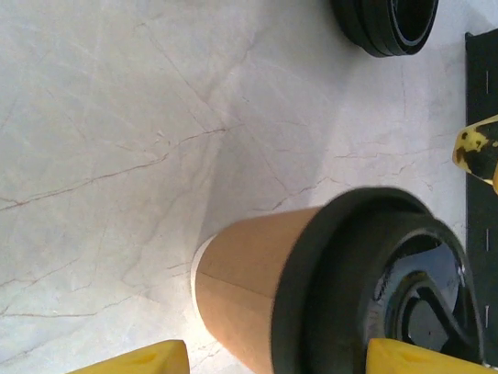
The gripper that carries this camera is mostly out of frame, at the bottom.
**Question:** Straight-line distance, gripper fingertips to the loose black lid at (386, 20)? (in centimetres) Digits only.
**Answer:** 20.6

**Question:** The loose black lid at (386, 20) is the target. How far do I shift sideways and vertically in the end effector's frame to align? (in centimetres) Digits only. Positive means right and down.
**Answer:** (6.7, -8.6)

